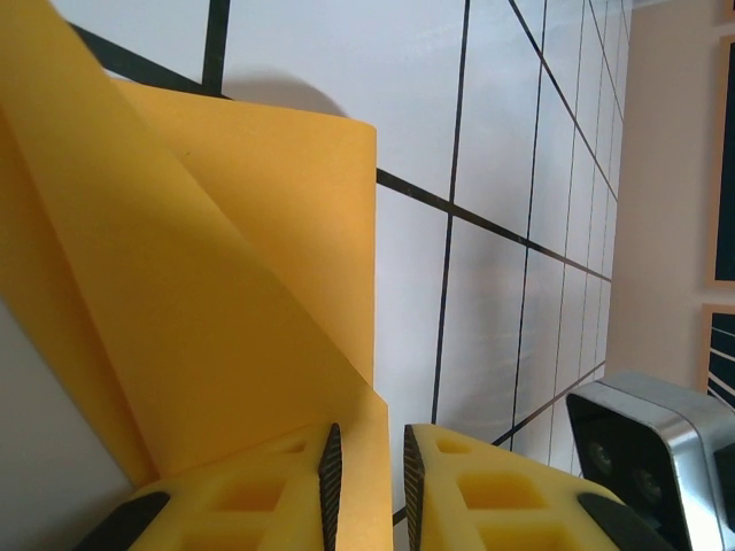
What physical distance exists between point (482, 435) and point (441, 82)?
0.147 m

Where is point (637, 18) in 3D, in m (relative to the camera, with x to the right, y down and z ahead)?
(0.379, -0.361, 0.626)

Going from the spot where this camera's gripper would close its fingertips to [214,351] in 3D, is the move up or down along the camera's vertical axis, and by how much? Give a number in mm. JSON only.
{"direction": "up", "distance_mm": 22}

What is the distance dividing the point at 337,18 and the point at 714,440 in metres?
0.137

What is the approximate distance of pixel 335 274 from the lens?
9.6 centimetres

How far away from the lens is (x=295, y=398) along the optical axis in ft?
0.284

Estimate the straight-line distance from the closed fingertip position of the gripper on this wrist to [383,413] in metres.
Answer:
0.013

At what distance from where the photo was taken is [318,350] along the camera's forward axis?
0.296 feet

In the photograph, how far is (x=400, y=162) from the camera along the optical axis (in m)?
0.129

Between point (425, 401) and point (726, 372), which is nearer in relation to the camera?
point (425, 401)

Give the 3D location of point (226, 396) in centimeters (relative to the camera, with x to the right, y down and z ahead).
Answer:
(-2.3, 2.0, 7.5)

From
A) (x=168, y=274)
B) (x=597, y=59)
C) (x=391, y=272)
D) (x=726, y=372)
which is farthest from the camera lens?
(x=726, y=372)

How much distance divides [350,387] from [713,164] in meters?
0.672

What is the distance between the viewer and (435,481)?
0.219 ft

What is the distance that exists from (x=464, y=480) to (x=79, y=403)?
0.185 ft

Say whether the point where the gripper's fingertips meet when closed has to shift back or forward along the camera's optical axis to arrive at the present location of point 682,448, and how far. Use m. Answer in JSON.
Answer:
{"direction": "forward", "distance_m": 0.020}

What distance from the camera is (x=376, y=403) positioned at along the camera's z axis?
0.343 ft

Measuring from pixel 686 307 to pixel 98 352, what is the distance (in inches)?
26.92

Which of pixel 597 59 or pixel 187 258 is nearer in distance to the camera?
pixel 187 258

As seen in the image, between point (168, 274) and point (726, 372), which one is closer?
point (168, 274)

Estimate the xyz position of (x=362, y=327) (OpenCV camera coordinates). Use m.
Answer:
(-0.001, 0.011, 0.104)

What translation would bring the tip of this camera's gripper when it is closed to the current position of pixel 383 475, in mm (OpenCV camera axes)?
(3, 13, 15)

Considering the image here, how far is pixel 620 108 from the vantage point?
0.540 m

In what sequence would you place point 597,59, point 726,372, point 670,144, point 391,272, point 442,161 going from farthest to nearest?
point 670,144 > point 726,372 > point 597,59 > point 442,161 > point 391,272

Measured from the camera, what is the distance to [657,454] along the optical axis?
0.118m

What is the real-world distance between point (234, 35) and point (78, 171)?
0.040 m

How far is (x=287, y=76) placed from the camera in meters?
0.091
